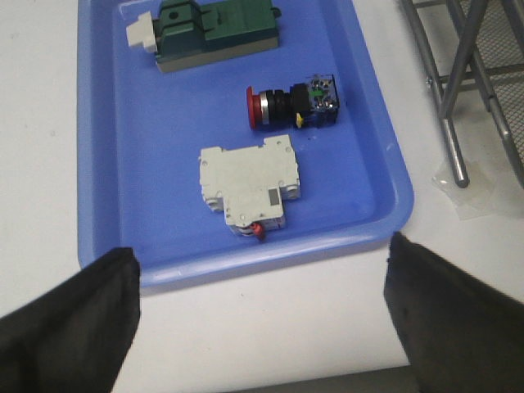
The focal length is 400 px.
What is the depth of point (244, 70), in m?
0.392
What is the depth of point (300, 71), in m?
0.385
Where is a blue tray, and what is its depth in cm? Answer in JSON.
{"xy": [148, 120], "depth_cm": 38.2}
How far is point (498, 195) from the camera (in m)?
0.324
